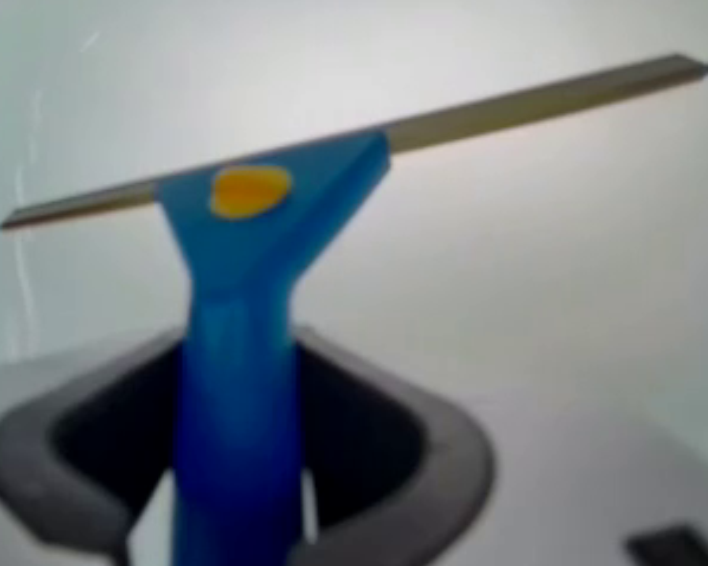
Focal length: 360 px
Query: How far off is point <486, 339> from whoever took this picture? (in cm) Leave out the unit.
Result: 12
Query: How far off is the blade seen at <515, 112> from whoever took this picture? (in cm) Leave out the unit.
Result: 13
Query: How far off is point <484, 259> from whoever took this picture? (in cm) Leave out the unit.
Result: 12
